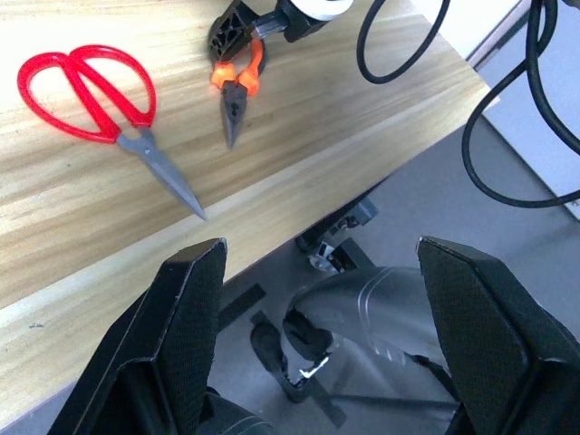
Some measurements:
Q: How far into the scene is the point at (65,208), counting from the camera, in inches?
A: 9 inches
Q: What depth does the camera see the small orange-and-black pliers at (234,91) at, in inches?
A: 12 inches
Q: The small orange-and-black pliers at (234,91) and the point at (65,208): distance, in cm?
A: 16 centimetres
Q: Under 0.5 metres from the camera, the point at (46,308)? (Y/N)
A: Y
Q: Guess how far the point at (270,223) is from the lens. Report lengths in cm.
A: 29 centimetres
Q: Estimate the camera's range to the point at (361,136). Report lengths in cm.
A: 38 centimetres
